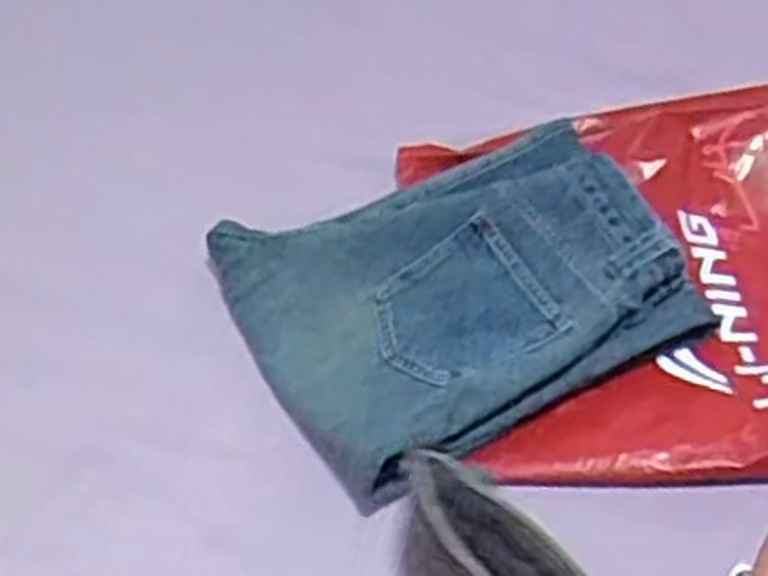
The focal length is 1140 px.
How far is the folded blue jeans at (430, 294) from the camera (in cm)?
94.0
